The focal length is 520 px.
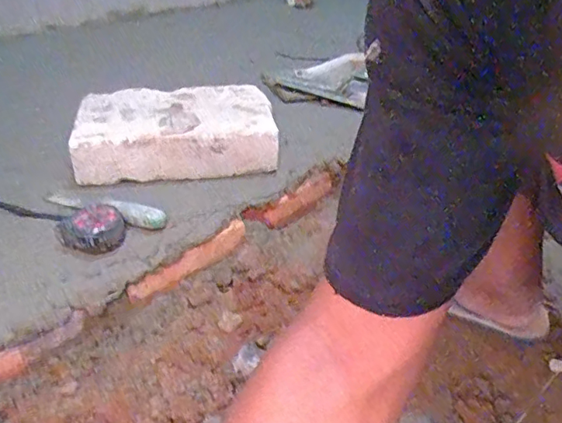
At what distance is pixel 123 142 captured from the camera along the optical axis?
0.743m

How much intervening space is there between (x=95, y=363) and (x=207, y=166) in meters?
0.322

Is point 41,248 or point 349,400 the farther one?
point 41,248

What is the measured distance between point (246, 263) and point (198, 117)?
9.64 inches

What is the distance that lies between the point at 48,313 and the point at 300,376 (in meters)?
0.370

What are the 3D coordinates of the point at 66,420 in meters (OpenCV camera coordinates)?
(-0.225, 0.218, 0.542)

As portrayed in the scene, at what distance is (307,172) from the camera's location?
0.831 m

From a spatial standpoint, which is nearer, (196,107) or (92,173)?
(92,173)

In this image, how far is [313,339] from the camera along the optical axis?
12.74 inches

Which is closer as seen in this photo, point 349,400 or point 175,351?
point 349,400

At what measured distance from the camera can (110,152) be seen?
0.741 m

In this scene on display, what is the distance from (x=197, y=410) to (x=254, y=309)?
0.171 m

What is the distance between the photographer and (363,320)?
1.043 ft

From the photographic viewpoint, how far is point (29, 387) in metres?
0.558

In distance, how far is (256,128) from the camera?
78.3cm

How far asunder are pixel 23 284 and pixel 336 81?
736mm

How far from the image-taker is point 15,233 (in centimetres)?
64.2

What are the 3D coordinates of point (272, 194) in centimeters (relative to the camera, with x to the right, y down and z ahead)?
(-1.4, -2.6, 79.0)

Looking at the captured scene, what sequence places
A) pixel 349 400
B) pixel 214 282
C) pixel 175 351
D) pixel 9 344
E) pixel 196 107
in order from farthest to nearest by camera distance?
pixel 196 107, pixel 214 282, pixel 175 351, pixel 9 344, pixel 349 400

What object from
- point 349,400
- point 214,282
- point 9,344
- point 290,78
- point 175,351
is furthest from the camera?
point 290,78

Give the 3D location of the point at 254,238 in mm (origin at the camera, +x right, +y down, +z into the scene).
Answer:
(-39, 39, 752)

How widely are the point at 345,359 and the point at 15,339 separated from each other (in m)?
0.402

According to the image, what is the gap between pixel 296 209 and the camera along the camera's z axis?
0.811 metres
